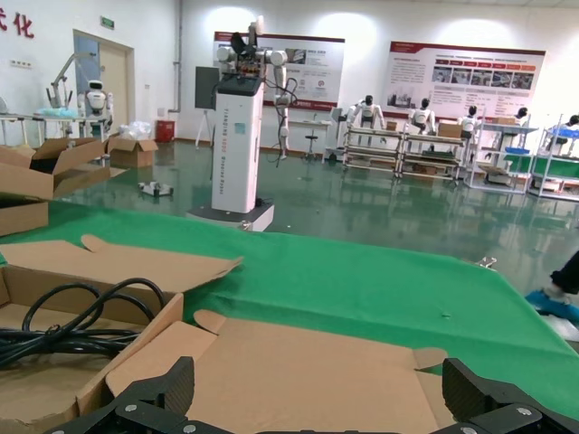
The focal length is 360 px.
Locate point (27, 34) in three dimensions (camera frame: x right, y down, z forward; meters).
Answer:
(-3.316, -2.319, 4.407)

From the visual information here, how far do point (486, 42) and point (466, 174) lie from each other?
227.5cm

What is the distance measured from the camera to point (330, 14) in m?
6.284

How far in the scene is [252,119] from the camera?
2.434 m

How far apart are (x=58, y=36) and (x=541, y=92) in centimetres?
759.1

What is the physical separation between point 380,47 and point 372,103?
3.295 ft

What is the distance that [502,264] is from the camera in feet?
9.744

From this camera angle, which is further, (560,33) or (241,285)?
(560,33)

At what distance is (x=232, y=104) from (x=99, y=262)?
2.057m

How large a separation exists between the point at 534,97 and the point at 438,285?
278.91 inches

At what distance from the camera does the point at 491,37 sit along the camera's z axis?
597.7 cm

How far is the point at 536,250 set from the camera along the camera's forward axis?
3384 millimetres

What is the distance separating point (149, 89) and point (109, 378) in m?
7.046

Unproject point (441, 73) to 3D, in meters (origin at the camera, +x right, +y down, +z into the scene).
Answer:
(2.651, -2.581, 6.235)

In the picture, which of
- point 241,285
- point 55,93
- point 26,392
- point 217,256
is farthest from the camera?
point 55,93

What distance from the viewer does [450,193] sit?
17.648 ft

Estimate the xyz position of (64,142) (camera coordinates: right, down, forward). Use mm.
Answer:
(-503, -170, 778)

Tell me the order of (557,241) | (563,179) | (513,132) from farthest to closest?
(513,132), (563,179), (557,241)

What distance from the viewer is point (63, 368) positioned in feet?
1.175

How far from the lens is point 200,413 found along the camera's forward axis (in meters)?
0.283

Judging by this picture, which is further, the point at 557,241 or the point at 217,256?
the point at 557,241

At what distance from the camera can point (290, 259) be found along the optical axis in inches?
27.00

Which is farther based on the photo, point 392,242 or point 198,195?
point 198,195
